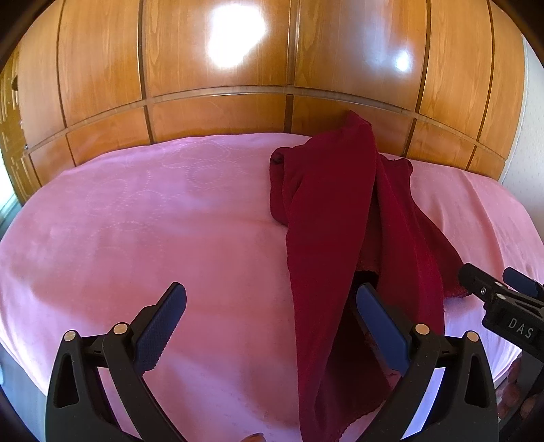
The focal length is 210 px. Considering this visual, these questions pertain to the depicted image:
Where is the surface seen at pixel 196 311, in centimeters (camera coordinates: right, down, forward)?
(-7.3, 8.3, 17.7)

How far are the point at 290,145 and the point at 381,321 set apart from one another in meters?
0.452

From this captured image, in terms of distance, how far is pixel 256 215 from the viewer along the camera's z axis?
0.280 meters

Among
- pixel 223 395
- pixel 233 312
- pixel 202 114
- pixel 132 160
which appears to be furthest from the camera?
pixel 202 114

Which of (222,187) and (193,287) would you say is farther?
(222,187)

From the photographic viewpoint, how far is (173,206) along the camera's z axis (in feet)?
0.928

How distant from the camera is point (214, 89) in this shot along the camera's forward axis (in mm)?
437

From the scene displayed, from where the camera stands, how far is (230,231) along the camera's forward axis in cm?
25.7

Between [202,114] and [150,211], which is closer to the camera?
[150,211]

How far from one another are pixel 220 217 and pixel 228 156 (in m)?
0.190

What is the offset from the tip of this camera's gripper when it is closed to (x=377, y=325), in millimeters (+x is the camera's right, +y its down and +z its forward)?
(45, 9, -56)

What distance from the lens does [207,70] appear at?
0.400 m

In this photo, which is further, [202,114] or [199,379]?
[202,114]

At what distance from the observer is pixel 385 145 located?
54.0cm

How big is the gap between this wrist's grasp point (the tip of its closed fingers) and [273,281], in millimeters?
81

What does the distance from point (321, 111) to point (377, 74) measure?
20.6 centimetres

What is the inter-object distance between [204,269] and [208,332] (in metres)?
0.072

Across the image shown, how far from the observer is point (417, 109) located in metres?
0.452

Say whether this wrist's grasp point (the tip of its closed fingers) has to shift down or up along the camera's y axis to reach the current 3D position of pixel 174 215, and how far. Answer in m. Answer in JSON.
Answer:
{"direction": "up", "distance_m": 0.049}

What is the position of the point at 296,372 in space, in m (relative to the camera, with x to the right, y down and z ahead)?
(0.020, 0.124, 0.144)

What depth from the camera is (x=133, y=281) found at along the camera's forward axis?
0.189m

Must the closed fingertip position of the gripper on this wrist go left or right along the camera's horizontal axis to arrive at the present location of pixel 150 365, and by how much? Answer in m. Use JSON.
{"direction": "left", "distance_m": 0.051}

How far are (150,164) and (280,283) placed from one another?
0.375 metres

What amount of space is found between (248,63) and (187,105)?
0.640ft

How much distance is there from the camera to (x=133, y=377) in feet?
0.132

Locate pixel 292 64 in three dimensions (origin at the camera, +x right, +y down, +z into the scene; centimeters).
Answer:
(4.9, -39.8, 40.4)

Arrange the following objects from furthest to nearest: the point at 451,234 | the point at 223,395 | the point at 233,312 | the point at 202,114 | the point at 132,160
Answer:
the point at 202,114 → the point at 132,160 → the point at 451,234 → the point at 233,312 → the point at 223,395
